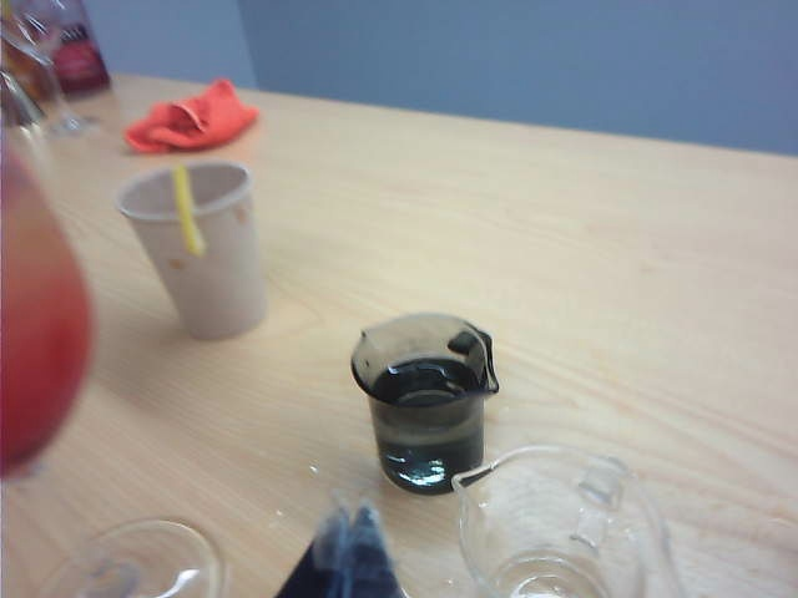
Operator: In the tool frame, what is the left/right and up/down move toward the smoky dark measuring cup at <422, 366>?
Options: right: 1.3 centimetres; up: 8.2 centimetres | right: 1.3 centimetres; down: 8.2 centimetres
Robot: right: 1.3 centimetres; down: 8.2 centimetres
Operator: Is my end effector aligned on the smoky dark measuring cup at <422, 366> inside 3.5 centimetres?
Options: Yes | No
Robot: No
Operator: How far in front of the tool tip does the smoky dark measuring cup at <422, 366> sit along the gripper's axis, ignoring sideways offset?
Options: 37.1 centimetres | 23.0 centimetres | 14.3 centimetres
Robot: 14.3 centimetres
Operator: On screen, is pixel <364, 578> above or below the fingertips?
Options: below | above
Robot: below
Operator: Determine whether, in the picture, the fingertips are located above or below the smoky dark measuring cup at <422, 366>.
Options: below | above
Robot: below
